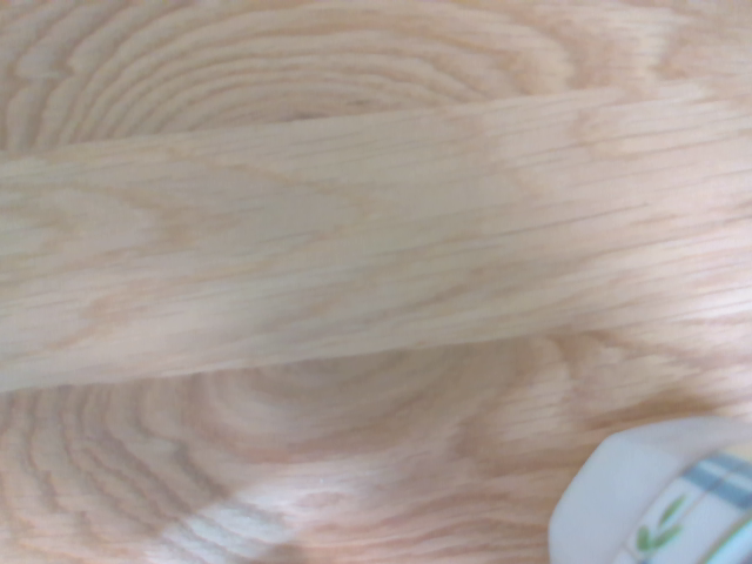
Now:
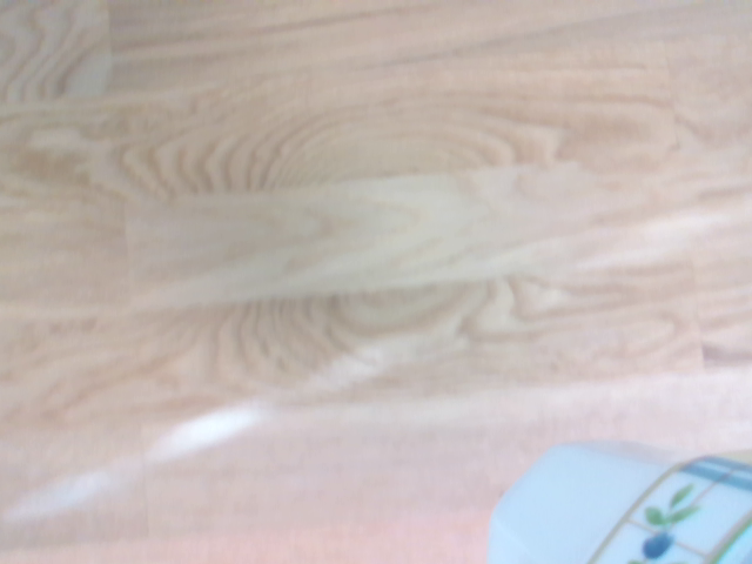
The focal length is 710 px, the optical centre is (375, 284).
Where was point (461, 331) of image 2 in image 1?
[458, 449]
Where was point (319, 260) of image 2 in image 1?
[158, 300]
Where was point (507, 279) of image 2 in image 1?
[553, 337]
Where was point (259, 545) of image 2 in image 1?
out of view
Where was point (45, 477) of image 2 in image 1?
out of view
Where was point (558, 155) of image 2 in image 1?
[665, 72]
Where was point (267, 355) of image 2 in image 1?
[53, 503]
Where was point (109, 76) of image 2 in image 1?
out of view
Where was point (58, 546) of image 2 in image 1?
out of view
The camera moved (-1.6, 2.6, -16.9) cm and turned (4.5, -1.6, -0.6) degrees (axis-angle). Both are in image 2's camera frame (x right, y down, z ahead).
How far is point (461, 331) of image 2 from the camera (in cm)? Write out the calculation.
In image 1: (458, 449)
Lens distortion: small
Corrected for the turn = (458, 449) rotated by (-4.5, 1.6, 0.6) degrees = (478, 511)
Parallax in y = 511 - 331 = 180 px
Pixels from centre = 511 - 284 = 227 px
Depth = (focal length × move down - pixels from centre × move ahead) / parallax = (710 × 2.6 - 227 × (-16.9)) / 180 = (1846 - (-3836.3)) / 180 = 5682.3 / 180 = 31.6 cm
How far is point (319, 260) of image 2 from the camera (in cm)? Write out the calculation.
In image 1: (158, 300)
Lens distortion: small
Corrected for the turn = (158, 300) rotated by (-4.5, 1.6, 0.6) degrees = (178, 353)
Parallax in x = 178 - 319 = -141 px
Pixels from centre = 178 - 375 = -197 px
Depth = (focal length × move right - pixels from centre × move ahead) / parallax = (710 × (-1.6) - (-197) × (-16.9)) / (-141) = (-1136 - 3329.3) / (-141) = -4465.3 / (-141) = 31.7 cm
